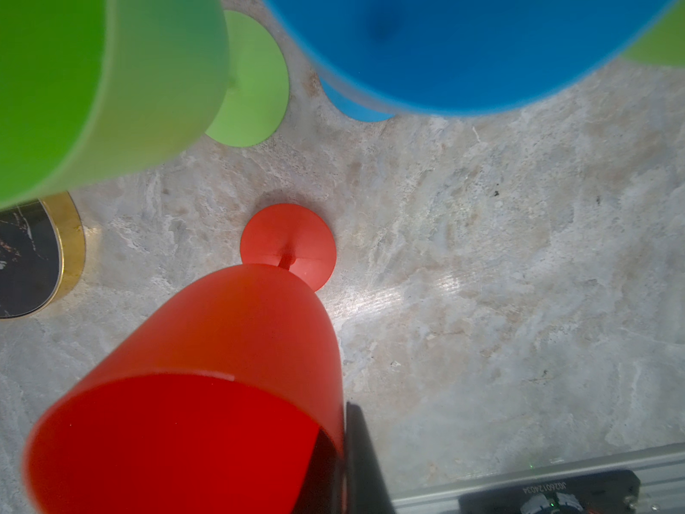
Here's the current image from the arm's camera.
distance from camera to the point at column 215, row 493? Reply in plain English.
It's about 10.5 centimeters away.
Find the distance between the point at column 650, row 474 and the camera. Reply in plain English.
Approximately 33.2 centimeters.
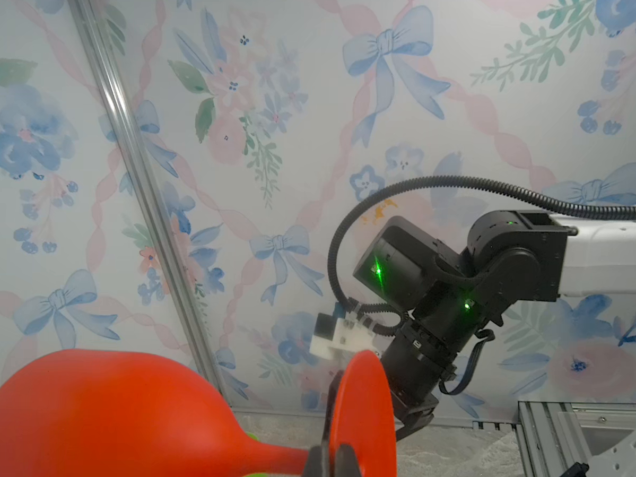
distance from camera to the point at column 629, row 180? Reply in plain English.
It's about 53.4 centimeters away.
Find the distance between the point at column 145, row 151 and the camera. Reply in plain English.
Approximately 80.9 centimeters.
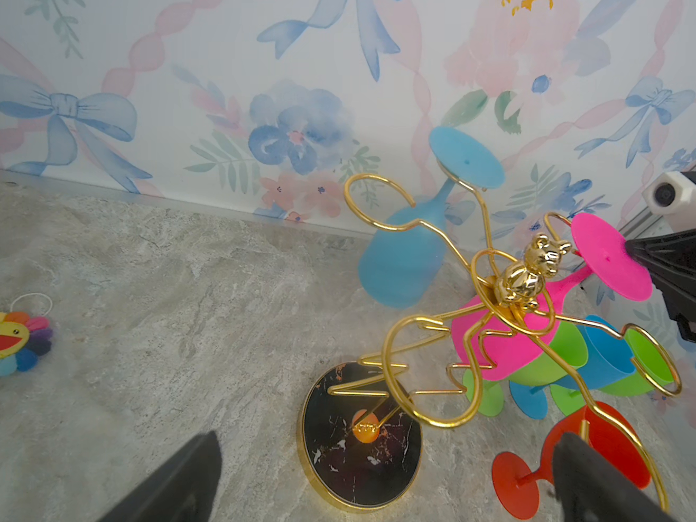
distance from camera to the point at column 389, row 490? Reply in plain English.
It's about 39.6 centimeters away.
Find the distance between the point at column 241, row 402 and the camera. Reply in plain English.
Approximately 42.1 centimeters.
